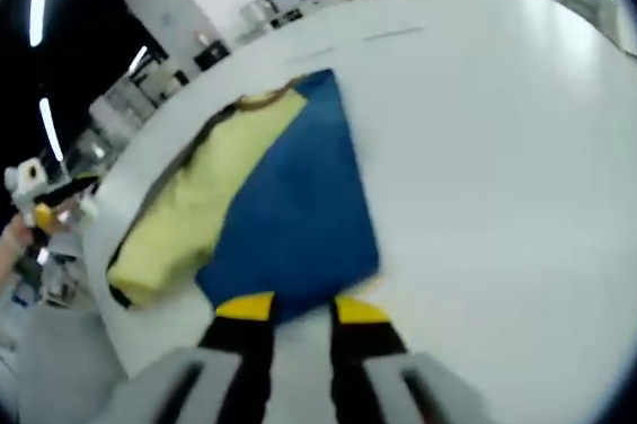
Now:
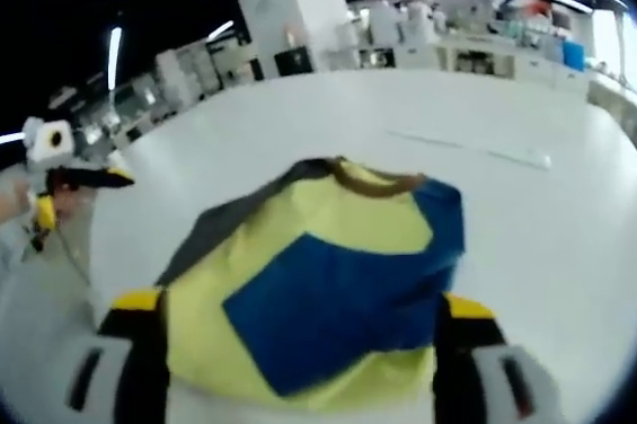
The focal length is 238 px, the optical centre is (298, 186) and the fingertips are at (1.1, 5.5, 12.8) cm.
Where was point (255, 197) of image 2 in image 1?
[185, 151]
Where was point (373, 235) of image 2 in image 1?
[271, 127]
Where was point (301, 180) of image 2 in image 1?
[216, 125]
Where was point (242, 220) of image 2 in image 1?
[178, 167]
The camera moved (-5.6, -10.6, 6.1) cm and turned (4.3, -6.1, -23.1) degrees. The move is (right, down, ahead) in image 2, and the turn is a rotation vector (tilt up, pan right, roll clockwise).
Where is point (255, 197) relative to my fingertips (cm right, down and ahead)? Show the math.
Same point in image 1: (185, 151)
Lens distortion: too large to triangulate
Estimated depth ≈ 31.8 cm
Right of the camera = (x − centre x) × depth / focal length = (255 − 298) × 31.8 / 238 = -5.7 cm
Down from the camera = (y − centre y) × depth / focal length = (197 − 186) × 31.8 / 238 = 1.5 cm
From the fingertips = (right, down, depth) − fingertips = (-5.7, 1.5, 31.8) − (1.1, 5.5, 12.8) = (-6.8, -4.0, 19.0) cm
Between the fingers? no
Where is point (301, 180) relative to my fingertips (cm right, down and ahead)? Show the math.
Same point in image 1: (216, 125)
Lens distortion: too large to triangulate
Estimated depth ≈ 34.7 cm
Right of the camera = (x − centre x) × depth / focal length = (301 − 298) × 34.7 / 238 = 0.4 cm
Down from the camera = (y − centre y) × depth / focal length = (180 − 186) × 34.7 / 238 = -0.9 cm
From the fingertips = (right, down, depth) − fingertips = (0.4, -0.9, 34.7) − (1.1, 5.5, 12.8) = (-0.7, -6.4, 21.9) cm
Between the fingers? no
